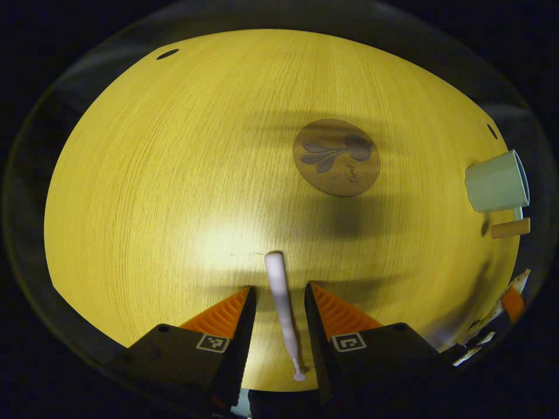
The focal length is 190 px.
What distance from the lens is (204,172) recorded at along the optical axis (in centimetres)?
18.0

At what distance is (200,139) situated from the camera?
0.183 m

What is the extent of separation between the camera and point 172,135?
18.3cm

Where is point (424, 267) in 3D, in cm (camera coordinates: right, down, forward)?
(18.9, 8.4, 17.8)

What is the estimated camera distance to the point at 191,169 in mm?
180

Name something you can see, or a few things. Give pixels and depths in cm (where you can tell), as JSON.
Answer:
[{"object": "pale blue cup", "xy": [496, 182]}, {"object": "round brown coaster", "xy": [336, 157]}, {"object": "white toothbrush", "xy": [282, 305]}, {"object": "wooden desktop", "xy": [152, 192], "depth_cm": 17.7}]

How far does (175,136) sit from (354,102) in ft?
0.765

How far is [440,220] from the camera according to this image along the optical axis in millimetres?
188

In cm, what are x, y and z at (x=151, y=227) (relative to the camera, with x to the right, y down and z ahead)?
(-14.4, 2.2, 17.3)

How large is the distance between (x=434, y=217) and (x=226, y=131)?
28.9 centimetres

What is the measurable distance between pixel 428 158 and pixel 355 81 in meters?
0.169

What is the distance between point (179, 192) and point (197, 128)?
8.7 centimetres

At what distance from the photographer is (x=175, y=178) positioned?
0.179 meters

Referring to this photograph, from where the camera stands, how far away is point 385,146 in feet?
0.626

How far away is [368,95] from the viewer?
0.650 ft
